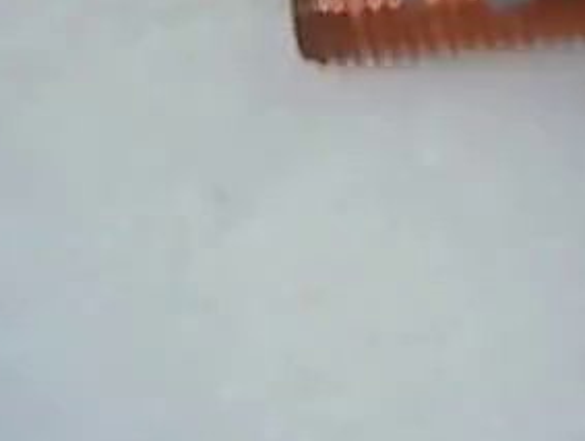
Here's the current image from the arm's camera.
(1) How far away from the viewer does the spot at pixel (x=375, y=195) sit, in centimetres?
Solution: 20.1 centimetres
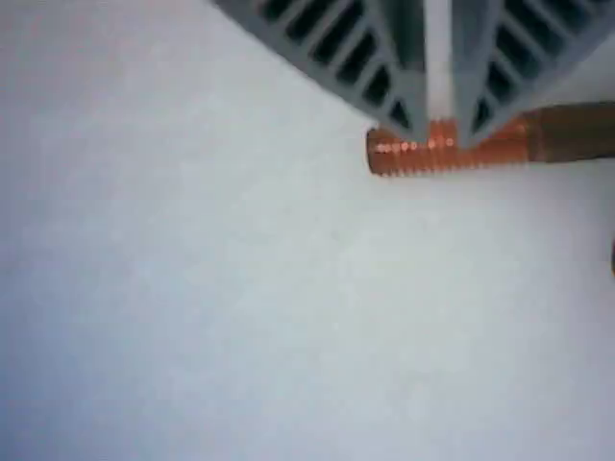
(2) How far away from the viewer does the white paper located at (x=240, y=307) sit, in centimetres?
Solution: 19.0 centimetres
